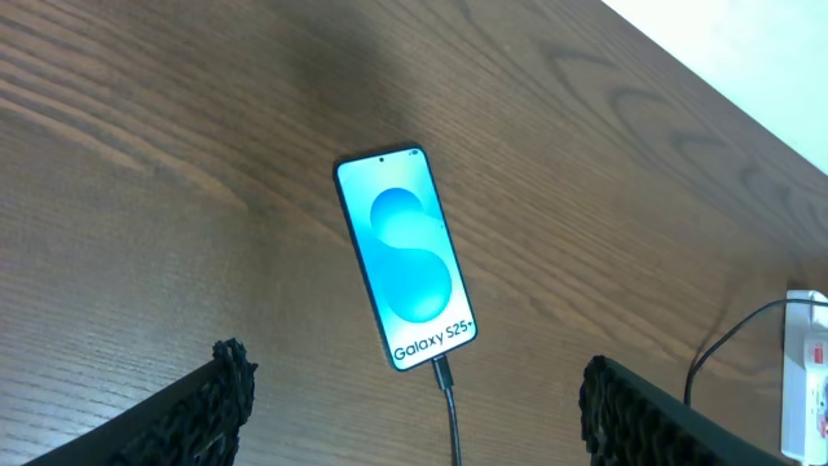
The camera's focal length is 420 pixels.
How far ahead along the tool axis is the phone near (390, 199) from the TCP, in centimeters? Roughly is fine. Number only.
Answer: 22
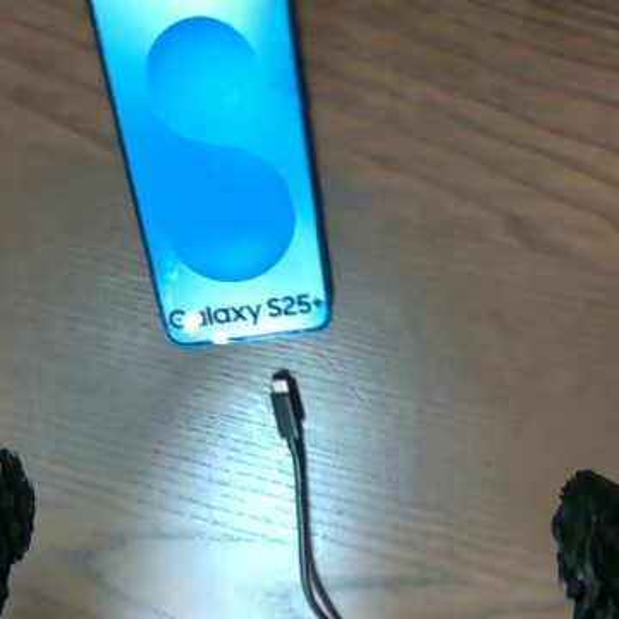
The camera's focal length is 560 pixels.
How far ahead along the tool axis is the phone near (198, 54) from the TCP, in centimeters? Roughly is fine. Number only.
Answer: 16
